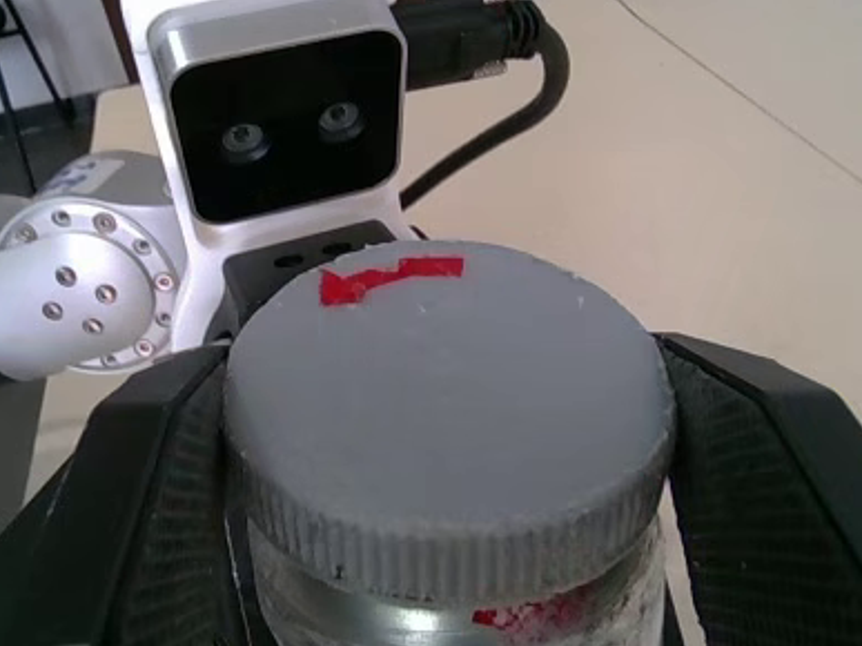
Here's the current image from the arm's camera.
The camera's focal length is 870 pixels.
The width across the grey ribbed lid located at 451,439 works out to 4 centimeters.
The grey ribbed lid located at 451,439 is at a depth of 8 centimeters.
